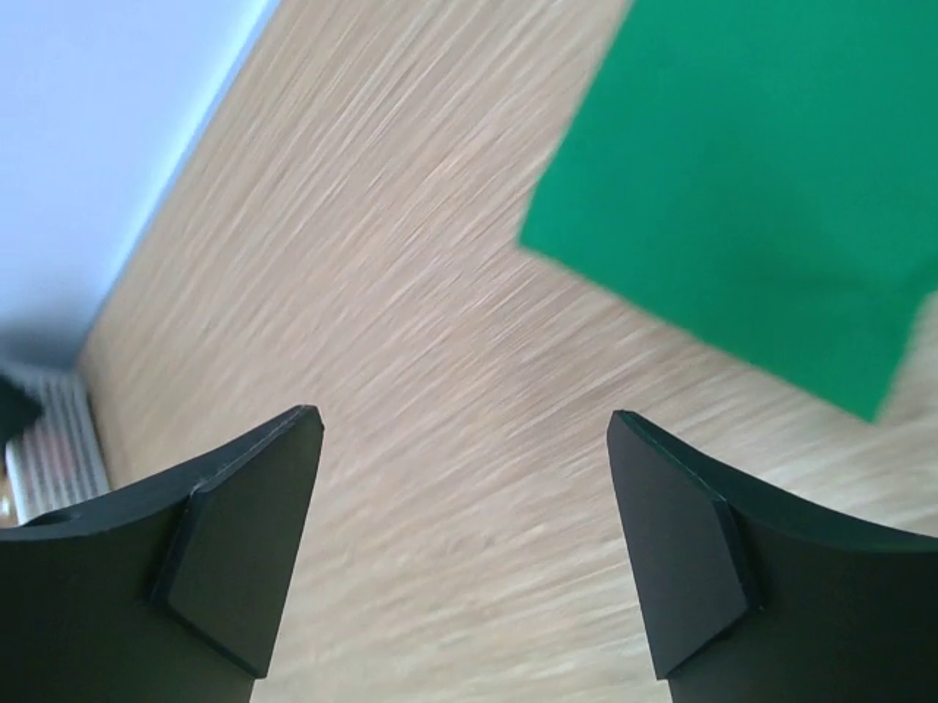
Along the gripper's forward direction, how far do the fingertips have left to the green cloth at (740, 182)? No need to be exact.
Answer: Something like 13 centimetres.
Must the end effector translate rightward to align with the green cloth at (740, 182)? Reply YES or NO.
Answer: YES.
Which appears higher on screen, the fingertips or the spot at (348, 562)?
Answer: The fingertips are higher in the photo.
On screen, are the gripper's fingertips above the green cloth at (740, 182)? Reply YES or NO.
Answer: NO.
